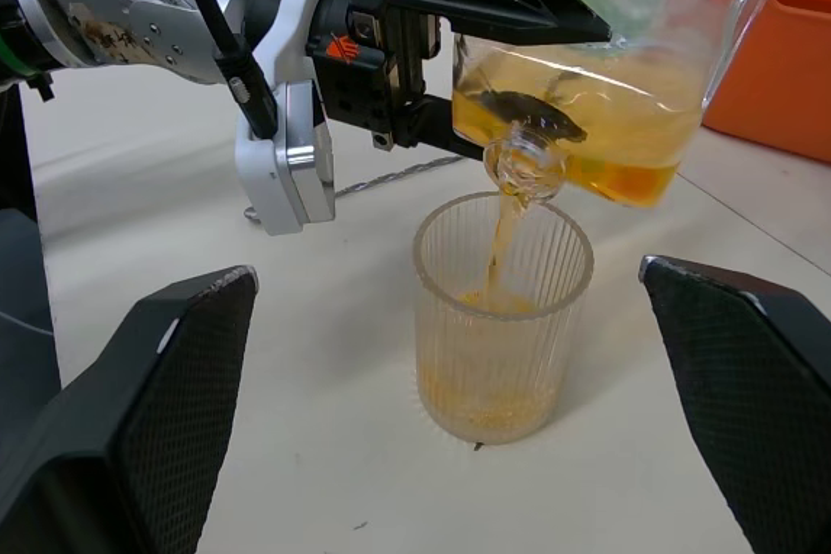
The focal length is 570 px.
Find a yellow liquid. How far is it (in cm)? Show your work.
Position in the image: (635, 103)
Edges: (484, 60), (684, 145)
Size in the image = sqrt((684 - 484)^2 + (145 - 60)^2) = 217 px
Actual size ≈ 7.4 cm
Depth = focal length * actual size / size in the image = 570 * 7.4 / 217 = 19.4 cm
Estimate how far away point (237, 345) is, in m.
0.093
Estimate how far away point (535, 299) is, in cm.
24.0
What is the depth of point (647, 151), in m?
0.192
